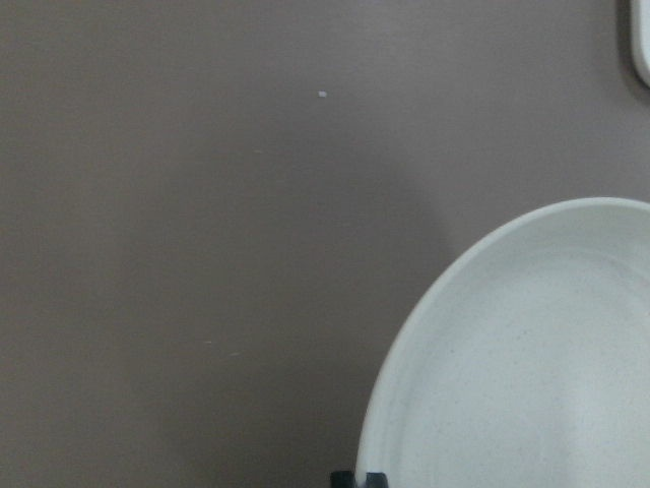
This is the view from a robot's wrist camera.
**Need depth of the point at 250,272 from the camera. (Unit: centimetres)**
25.4 cm

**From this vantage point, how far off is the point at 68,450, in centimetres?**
21.9 cm

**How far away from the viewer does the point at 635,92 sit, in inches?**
14.2 in

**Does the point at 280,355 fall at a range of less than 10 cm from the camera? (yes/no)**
No

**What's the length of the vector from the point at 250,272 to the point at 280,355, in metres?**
0.047 m

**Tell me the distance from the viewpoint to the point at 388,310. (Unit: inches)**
10.9 in

